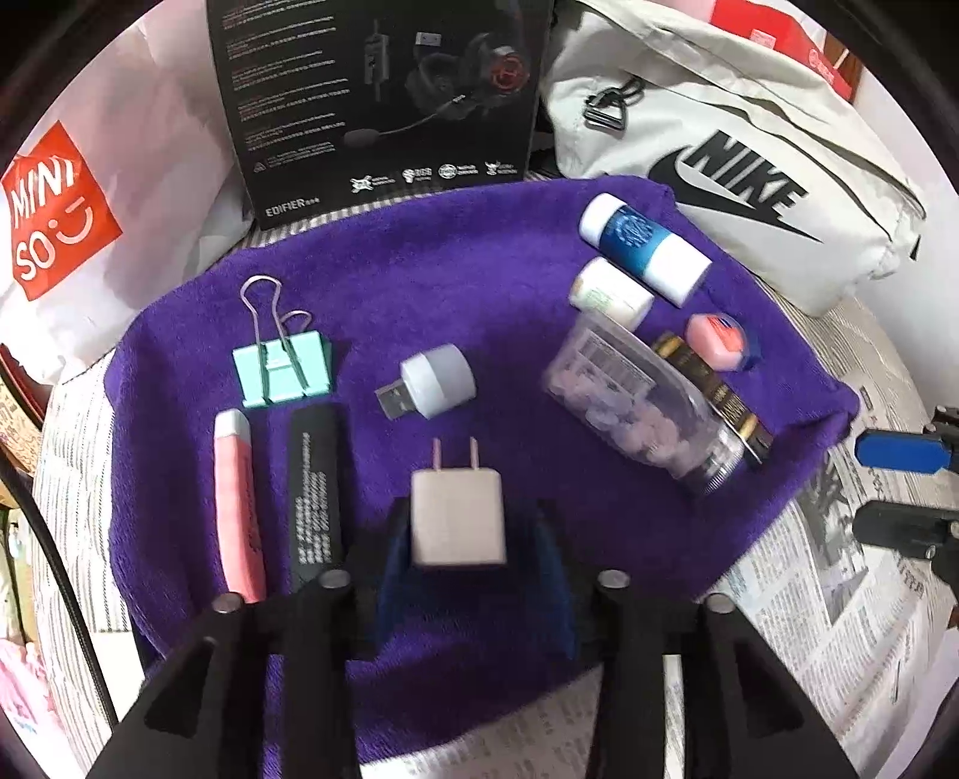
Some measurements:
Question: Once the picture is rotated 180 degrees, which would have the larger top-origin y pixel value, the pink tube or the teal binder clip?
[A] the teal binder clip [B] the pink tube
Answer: [A] the teal binder clip

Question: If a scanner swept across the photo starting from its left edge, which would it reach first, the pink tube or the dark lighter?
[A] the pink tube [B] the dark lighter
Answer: [A] the pink tube

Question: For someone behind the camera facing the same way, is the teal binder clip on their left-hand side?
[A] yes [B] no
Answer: [A] yes

